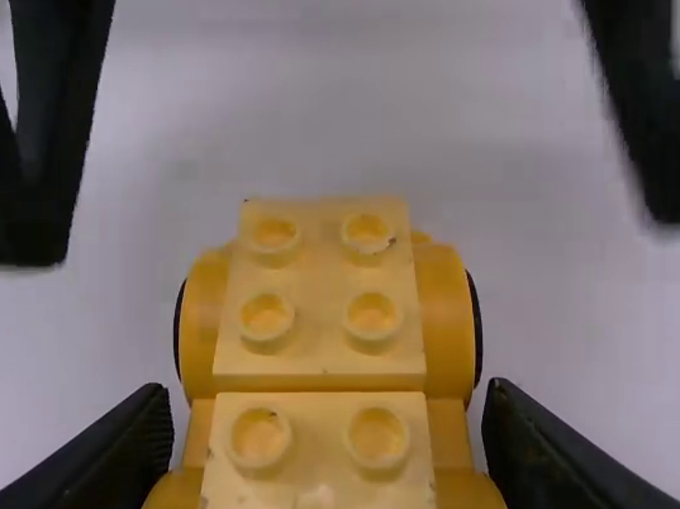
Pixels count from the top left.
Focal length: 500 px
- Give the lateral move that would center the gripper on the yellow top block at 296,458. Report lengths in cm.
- 0.4 cm left
